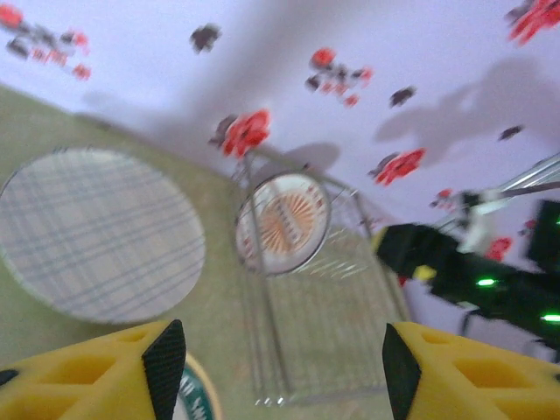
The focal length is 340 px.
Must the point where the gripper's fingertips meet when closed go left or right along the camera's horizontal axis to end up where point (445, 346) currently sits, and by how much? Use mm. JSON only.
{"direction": "right", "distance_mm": 35}

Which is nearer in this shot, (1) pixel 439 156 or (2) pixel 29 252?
(2) pixel 29 252

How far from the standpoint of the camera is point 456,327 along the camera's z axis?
32.09 inches

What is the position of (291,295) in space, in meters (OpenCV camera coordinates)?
(0.021, 0.155, 0.625)

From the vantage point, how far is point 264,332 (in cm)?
54.0

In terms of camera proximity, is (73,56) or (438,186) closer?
(73,56)

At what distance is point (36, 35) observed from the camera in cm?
43.7

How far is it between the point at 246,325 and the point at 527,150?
2.234 ft

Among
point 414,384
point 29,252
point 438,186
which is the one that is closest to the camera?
point 414,384

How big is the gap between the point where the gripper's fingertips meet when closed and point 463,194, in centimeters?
36.3

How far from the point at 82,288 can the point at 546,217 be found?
472mm

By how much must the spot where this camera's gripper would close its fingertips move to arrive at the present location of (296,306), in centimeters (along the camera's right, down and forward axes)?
(2.8, 14.4, 52.1)

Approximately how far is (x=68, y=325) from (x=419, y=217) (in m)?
0.782

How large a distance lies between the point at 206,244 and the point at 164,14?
331 millimetres

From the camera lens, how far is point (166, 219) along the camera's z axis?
20.25 inches

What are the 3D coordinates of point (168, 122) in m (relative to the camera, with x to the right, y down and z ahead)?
(-0.184, -0.144, 0.564)

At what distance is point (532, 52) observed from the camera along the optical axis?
543mm

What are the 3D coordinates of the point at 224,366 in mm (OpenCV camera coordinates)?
(-76, 213, 466)

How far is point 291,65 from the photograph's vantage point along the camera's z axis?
515 mm

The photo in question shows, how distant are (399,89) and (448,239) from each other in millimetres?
313

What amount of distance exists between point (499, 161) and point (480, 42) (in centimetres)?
31.7

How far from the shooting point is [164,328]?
0.083 m

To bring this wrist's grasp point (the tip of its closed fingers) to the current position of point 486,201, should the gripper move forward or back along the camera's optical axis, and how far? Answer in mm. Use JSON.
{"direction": "forward", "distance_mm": 285}

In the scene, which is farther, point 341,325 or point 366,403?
point 341,325

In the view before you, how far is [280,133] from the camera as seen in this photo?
2.013 ft

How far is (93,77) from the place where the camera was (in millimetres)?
489

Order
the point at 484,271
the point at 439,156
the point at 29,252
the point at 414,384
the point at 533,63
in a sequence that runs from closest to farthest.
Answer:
the point at 414,384
the point at 484,271
the point at 29,252
the point at 533,63
the point at 439,156
